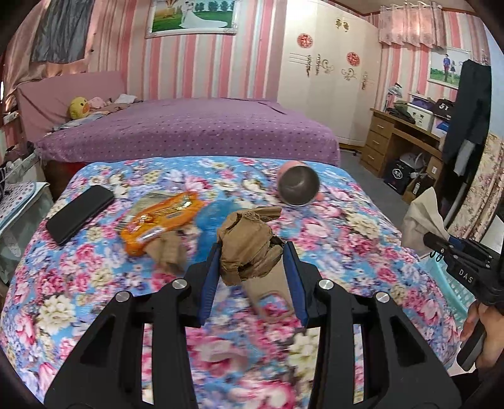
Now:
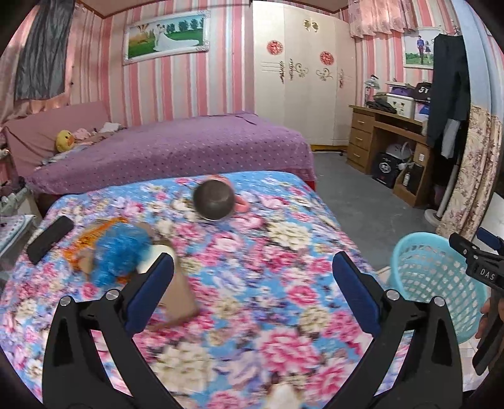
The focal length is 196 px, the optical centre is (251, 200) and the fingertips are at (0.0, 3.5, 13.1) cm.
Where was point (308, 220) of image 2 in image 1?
[374, 214]
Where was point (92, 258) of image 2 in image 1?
[175, 241]
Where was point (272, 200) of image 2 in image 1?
[340, 192]
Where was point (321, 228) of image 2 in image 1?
[384, 223]
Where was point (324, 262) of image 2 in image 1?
[392, 250]
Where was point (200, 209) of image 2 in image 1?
[282, 193]
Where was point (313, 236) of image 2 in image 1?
[381, 228]
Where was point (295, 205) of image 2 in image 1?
[359, 200]
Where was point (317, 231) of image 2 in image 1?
[383, 224]
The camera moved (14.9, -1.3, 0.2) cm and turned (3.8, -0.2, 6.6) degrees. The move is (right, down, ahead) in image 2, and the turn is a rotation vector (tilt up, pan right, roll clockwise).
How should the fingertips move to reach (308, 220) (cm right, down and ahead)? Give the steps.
Match in image 1: (374, 214)
Lens distortion: too large to triangulate
Depth: about 32.8 cm
Right of the camera: about 9.8 cm
Down from the camera: about 3.5 cm
Offset = (right, down, depth) - fingertips = (9.8, 3.5, 32.8) - (0.0, 3.5, 13.1) = (9.8, 0.0, 19.7) cm
Is that point where the fingertips would close? no
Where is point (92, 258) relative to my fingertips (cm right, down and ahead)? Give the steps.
Match in image 1: (175, 241)
Lens distortion: too large to triangulate
Depth: about 19.4 cm
Right of the camera: about -22.2 cm
Down from the camera: about 8.1 cm
Offset = (right, down, depth) - fingertips = (-22.2, 8.1, 19.4) - (0.0, 3.5, 13.1) = (-22.2, 4.6, 6.3) cm
Is that point where the fingertips would close? no
